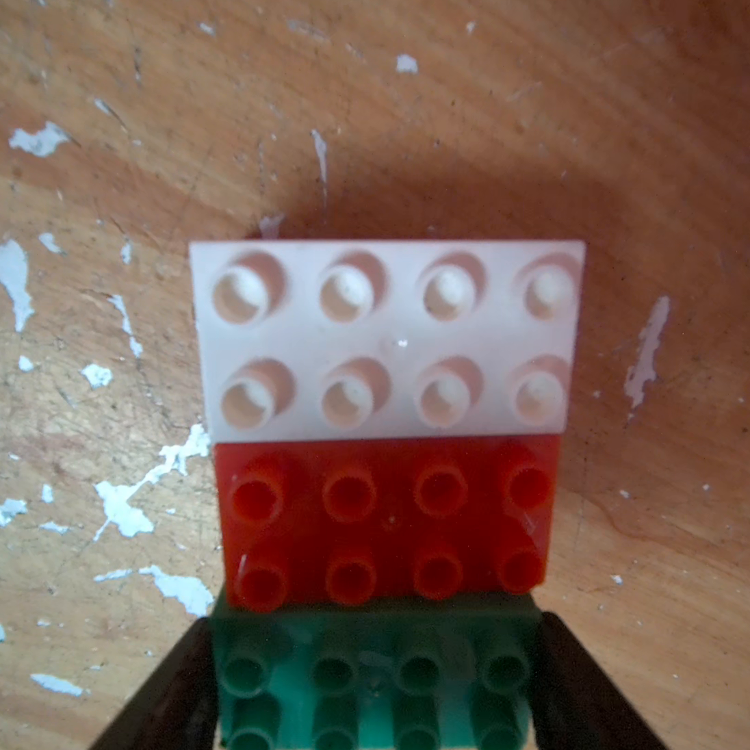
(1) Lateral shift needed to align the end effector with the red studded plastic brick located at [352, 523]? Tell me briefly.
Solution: About 5 mm left, I think.
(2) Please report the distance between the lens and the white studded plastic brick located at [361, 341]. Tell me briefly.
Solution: About 76 mm from the camera.
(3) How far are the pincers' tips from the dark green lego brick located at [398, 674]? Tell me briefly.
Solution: That's about 11 mm.
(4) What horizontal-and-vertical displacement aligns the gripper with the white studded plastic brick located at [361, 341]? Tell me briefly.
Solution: Adjust 4 mm left and 59 mm up.
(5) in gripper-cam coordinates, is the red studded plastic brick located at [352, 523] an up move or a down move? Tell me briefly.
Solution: Needs to go up.
